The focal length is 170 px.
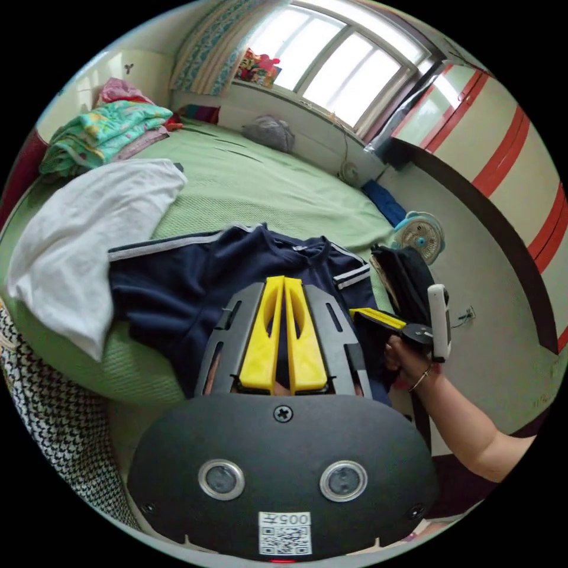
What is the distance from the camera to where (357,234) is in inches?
26.05

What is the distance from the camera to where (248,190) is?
459 millimetres

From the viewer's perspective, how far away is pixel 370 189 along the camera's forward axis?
150.6cm

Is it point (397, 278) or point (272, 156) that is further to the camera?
point (272, 156)

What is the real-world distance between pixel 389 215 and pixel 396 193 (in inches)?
13.45

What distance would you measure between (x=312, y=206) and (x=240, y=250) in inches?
17.12

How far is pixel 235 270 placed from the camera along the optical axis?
0.291 meters

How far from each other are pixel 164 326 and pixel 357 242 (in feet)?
2.048

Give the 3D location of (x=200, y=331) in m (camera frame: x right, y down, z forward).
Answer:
(-0.126, 0.065, 0.218)

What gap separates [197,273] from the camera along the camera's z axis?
25.4cm

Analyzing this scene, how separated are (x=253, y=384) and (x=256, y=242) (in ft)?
0.989

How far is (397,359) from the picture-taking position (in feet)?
0.771

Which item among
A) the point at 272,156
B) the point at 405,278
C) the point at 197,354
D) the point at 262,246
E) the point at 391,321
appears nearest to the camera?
the point at 197,354

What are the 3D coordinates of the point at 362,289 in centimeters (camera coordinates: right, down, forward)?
(21.0, 0.5, 43.8)

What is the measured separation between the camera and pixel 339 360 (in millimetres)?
70

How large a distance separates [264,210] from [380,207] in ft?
4.823

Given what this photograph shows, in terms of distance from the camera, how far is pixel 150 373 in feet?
0.548

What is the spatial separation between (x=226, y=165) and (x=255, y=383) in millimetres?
718

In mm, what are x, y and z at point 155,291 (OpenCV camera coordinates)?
(-193, 7, 197)

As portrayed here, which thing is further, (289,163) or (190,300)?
(289,163)

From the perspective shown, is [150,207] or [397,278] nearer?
[150,207]

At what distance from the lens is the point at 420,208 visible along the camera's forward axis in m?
1.135

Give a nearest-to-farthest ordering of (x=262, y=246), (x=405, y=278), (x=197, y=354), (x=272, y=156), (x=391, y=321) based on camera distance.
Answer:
(x=197, y=354), (x=391, y=321), (x=262, y=246), (x=405, y=278), (x=272, y=156)
